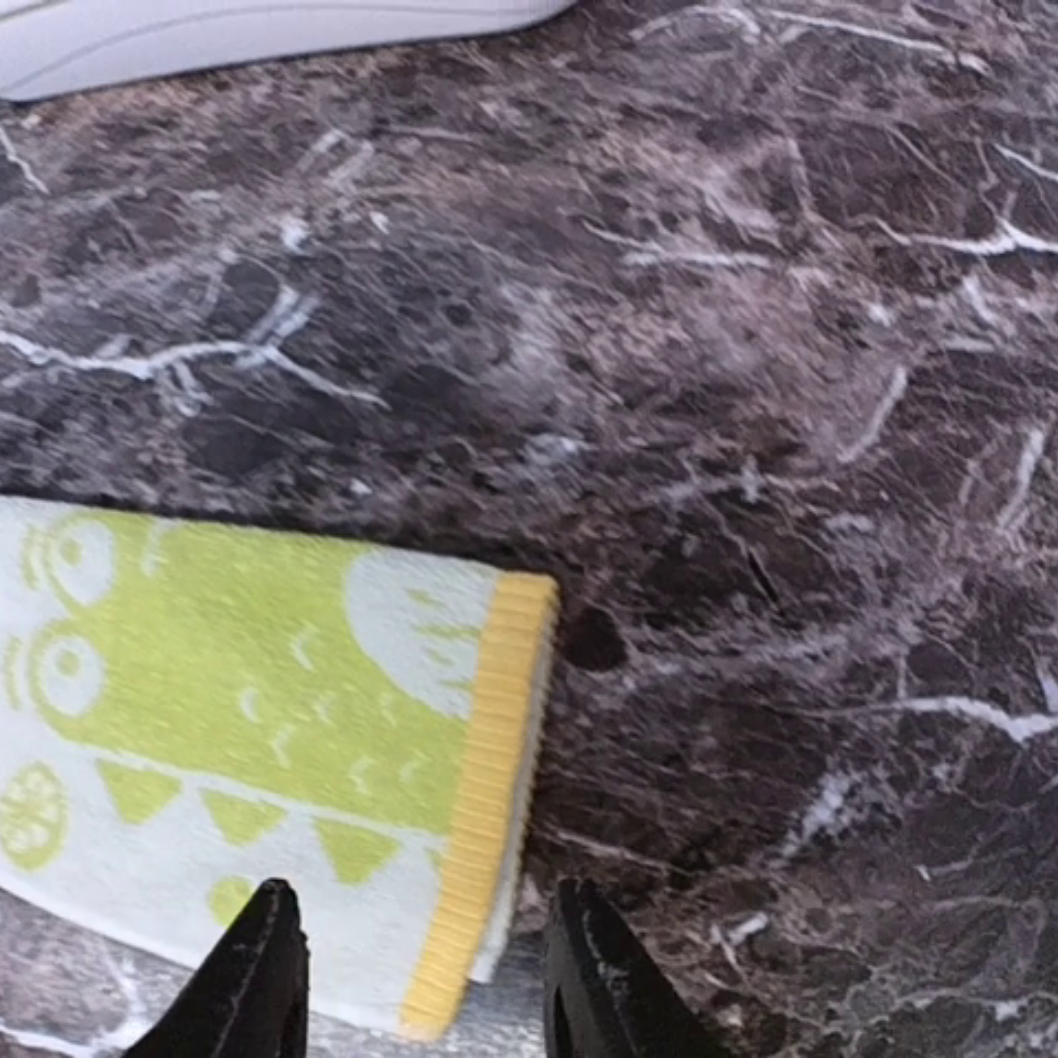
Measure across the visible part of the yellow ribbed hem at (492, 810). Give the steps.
True size ≈ 1.7 cm
Endpoints: (457, 803), (524, 817)
Size in the image = √((524 - 457)² + (817 - 803)²) = 68 px
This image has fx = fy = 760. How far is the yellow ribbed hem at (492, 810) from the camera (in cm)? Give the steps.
Distance = focal length · true size / size in the image = 760 · 1.7 / 68 = 19.0 cm
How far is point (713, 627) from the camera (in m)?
0.189
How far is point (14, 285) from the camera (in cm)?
26.7
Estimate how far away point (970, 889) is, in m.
0.155
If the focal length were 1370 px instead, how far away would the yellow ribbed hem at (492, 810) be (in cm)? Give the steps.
Distance = focal length · true size / size in the image = 1370 · 1.7 / 68 = 34.2 cm
